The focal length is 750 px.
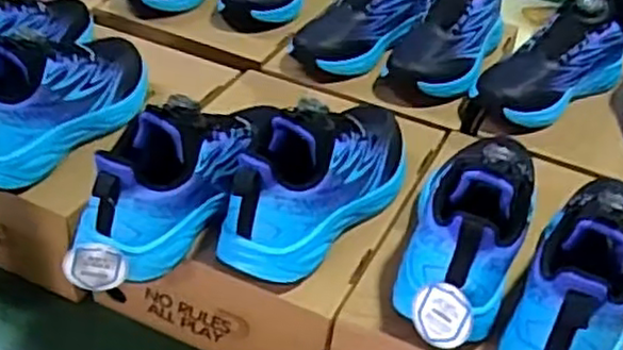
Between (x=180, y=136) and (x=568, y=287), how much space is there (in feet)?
1.023

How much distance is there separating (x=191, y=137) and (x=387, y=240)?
7.93 inches

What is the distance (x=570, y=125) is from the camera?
2.839 feet

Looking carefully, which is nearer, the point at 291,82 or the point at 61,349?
the point at 61,349

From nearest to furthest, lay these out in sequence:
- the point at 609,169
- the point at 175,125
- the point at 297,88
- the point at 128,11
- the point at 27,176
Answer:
1. the point at 175,125
2. the point at 27,176
3. the point at 609,169
4. the point at 297,88
5. the point at 128,11

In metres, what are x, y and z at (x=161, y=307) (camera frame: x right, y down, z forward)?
(-0.140, 0.124, 0.691)

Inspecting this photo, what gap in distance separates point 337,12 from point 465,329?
483 mm

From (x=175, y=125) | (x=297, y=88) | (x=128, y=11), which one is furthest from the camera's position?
(x=128, y=11)

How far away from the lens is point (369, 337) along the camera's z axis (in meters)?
0.596

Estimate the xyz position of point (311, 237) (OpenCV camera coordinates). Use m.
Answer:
(0.000, 0.052, 0.619)

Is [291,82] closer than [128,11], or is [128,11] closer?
[291,82]

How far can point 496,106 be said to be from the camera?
0.799m

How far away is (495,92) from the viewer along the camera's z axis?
81.7 centimetres

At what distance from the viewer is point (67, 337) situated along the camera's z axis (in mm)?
705

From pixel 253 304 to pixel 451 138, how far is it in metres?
0.309

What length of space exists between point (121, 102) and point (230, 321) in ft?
0.880

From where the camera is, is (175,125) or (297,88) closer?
(175,125)

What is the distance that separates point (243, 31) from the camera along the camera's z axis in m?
0.996

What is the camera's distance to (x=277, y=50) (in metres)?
0.934

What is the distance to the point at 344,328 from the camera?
0.605m

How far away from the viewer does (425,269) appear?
1.865ft

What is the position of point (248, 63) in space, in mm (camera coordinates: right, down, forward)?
(-77, -137, 913)

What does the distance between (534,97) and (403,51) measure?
162mm
